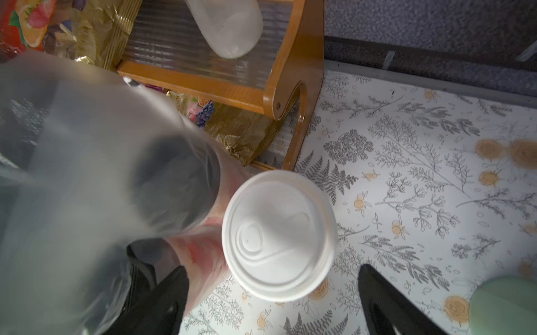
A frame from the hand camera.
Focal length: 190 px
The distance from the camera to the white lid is 13.1 centimeters.
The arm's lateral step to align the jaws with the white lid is 0.5 centimeters right.
